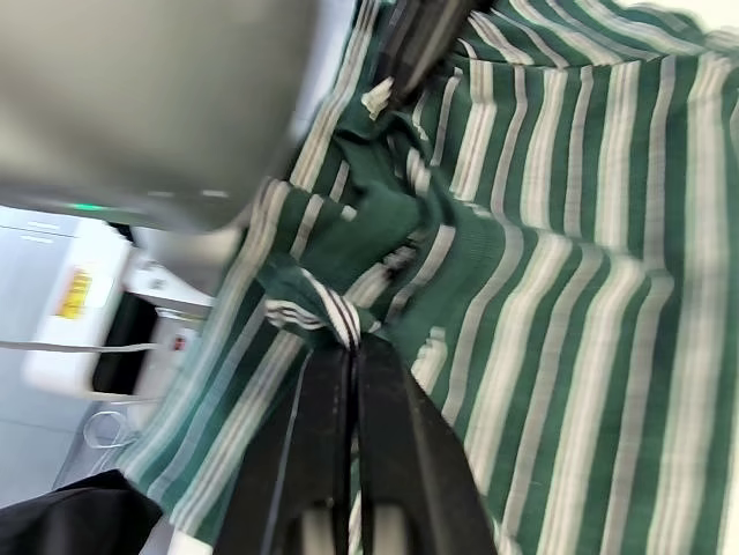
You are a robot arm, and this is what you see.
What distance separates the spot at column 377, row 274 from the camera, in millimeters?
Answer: The depth is 132 mm.
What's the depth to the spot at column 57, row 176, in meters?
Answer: The camera is 0.096 m from the spot at column 57, row 176.
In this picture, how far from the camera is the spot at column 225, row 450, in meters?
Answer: 0.121 m.
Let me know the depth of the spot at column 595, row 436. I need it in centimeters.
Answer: Depth: 12.2 cm.
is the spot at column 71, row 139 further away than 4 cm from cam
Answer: yes
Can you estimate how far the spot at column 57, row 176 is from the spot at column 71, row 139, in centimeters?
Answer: I'd say 1.1 cm.
